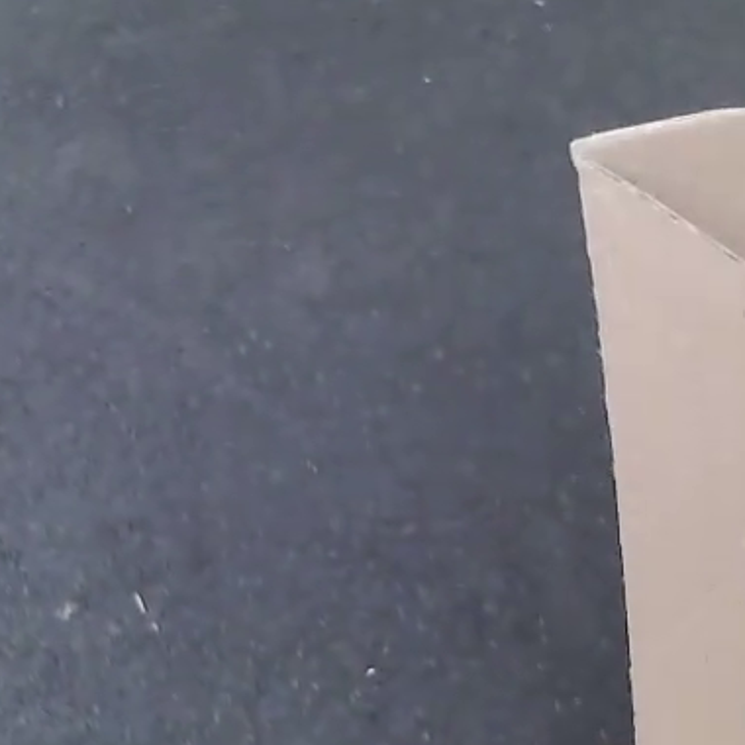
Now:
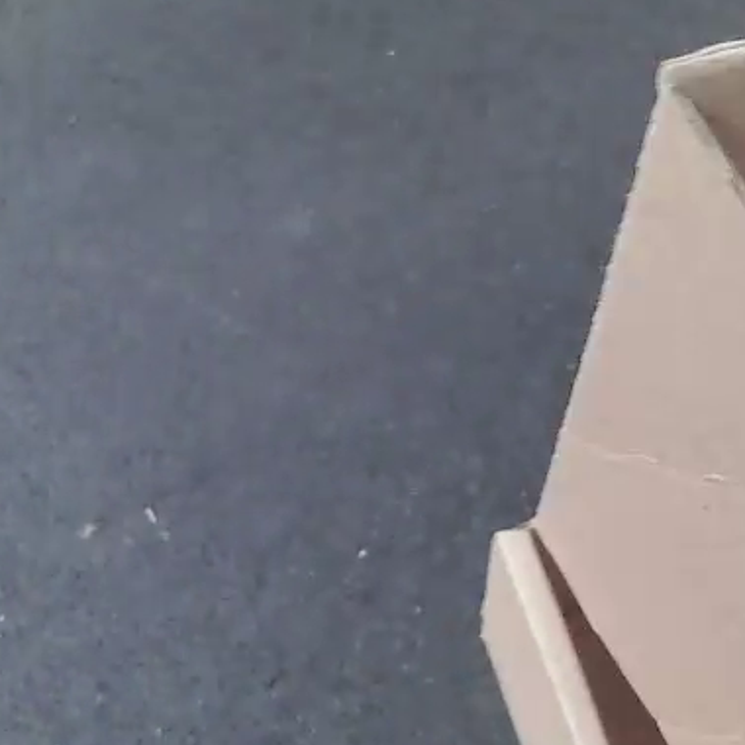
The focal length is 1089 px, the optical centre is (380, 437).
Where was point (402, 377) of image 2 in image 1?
[423, 470]
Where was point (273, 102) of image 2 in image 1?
[294, 117]
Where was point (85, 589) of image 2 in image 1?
[63, 677]
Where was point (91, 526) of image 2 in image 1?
[71, 605]
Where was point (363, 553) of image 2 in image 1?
[372, 671]
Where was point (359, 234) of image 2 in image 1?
[384, 293]
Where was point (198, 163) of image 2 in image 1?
[206, 179]
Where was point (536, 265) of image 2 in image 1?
[571, 356]
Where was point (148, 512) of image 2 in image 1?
[136, 598]
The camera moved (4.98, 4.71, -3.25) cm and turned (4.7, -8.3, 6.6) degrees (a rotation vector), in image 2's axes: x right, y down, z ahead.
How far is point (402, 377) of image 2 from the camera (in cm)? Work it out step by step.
Same point in image 1: (423, 470)
Lens distortion: small
With the camera's turn undone = (423, 470) rotated by (-4.7, 8.3, -6.6) degrees = (592, 547)
Shift in x = 592 − 402 = 190 px
Pixels from centre = 592 − 380 = 212 px
Depth = (focal length × move right − pixels from centre × move ahead) / shift = (1089 × 4.98 − 212 × (-3.25)) / 190 = (5423.22 − (-689)) / 190 = 6112.22 / 190 = 32.2 cm
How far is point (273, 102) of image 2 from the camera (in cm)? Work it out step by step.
Same point in image 1: (294, 117)
Lens distortion: too large to triangulate
Depth by eye ≈ 37.3 cm
